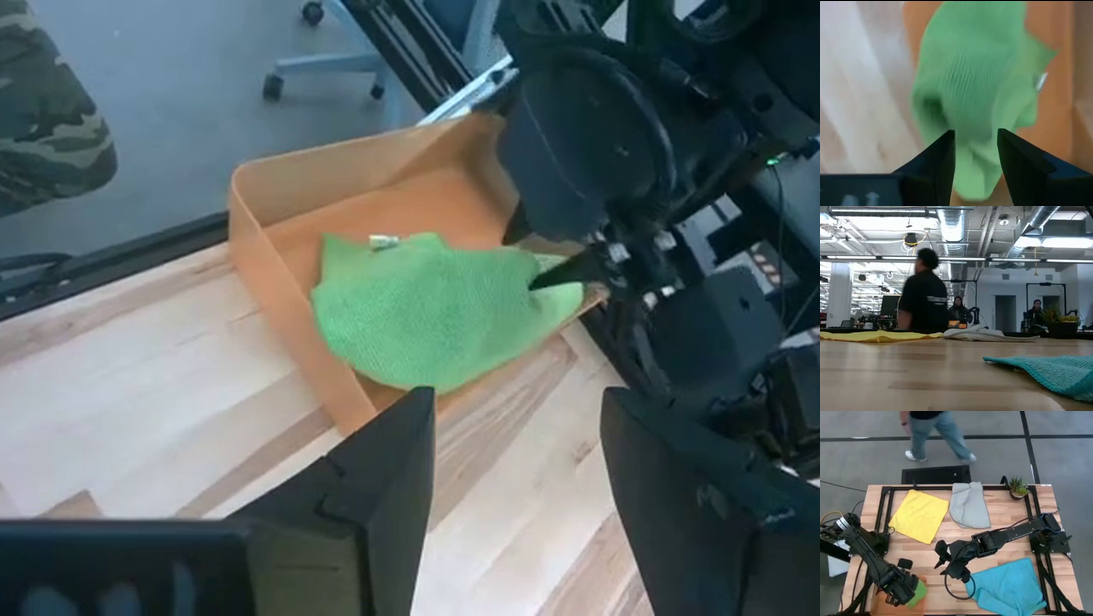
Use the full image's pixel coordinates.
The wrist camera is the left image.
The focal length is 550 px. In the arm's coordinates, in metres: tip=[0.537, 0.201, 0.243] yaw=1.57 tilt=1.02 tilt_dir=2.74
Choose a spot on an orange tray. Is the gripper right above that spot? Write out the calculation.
Orange tray: pixel (288, 195)
Spot straight below the gripper: (232, 551)
Gap right in the picture ≈ -0.016 m (measured in the arm's xy plane; from this camera angle, the point appears right of the landing spot)
Gap up in the picture ≈ 0.219 m
Picture right, in the arm's axes = (cos(yaw), sin(yaw)) = (cos(1.57), sin(1.57)) = (0.001, 1.000)
Picture up, in the arm's axes = (-sin(yaw), cos(yaw)) = (-1.000, 0.001)
Move = gap right × picture right + gap up × picture up = -0.016 × (0.001, 1.000) + 0.219 × (-1.000, 0.001) = (-0.219, -0.016) m
Goal = tip + move = (0.537, 0.201) + (-0.219, -0.016) = (0.318, 0.185) m
Length of the move = √((-0.219)² + (-0.016)²) = 0.220 m
Lined up (within 0.02 m)? 0.220 ≥ 0.02, so no
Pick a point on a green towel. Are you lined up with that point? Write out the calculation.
Green towel: pixel (422, 309)
Spot straight below the gripper: (232, 551)
Gap right in the picture ≈ 0.053 m
Gap up in the picture ≈ 0.114 m
Picture right, in the arm's axes = (cos(yaw), sin(yaw)) = (cos(1.57), sin(1.57)) = (0.001, 1.000)
Picture up, in the arm's axes = (-sin(yaw), cos(yaw)) = (-1.000, 0.001)
Move = gap right × picture right + gap up × picture up = 0.053 × (0.001, 1.000) + 0.114 × (-1.000, 0.001) = (-0.114, 0.053) m
Goal = tip + move = (0.537, 0.201) + (-0.114, 0.053) = (0.423, 0.254) m
Length of the move = √((-0.114)² + 0.053²) = 0.126 m
Lined up (within 0.02 m)? 0.126 ≥ 0.02, so no
